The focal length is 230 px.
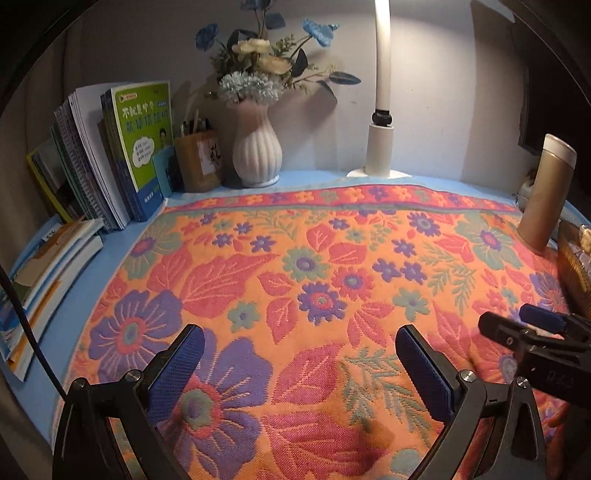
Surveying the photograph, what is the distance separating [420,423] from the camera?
104mm

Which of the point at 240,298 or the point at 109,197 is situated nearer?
the point at 240,298

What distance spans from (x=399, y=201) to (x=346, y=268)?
0.165 m

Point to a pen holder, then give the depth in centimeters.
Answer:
[198,163], 38.2 centimeters

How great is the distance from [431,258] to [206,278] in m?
0.244

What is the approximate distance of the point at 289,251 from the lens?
24.5 centimetres

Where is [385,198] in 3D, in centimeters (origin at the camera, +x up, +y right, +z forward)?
(9.1, 13.2, 31.1)

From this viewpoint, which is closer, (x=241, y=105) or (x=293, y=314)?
(x=293, y=314)

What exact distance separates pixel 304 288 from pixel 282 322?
0.041 metres

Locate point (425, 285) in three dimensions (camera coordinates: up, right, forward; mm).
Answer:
(-25, 126, 197)

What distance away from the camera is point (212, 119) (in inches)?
15.33

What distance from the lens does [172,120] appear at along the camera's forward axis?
15.05 inches

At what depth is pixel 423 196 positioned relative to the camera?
0.312 m

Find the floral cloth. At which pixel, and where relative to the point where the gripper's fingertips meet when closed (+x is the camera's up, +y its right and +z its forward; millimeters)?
[314, 259], offset (36, 19, 104)

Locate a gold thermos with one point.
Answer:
(547,192)

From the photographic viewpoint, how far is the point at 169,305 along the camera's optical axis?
18.9cm

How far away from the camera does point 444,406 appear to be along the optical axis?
0.055 metres

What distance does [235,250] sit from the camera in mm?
249

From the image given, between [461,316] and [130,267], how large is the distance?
14.55 inches

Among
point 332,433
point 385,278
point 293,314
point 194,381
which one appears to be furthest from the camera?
point 385,278
